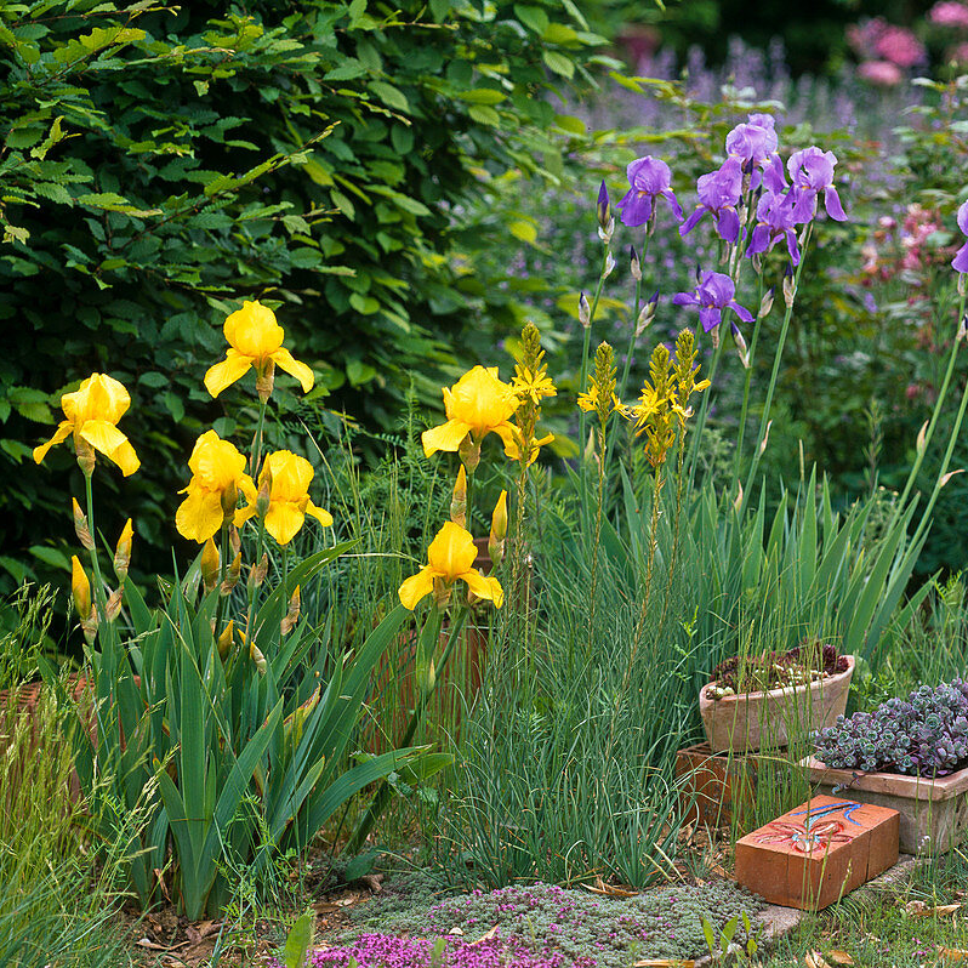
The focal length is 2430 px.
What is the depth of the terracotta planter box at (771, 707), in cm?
535.2
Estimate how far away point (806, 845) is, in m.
4.680
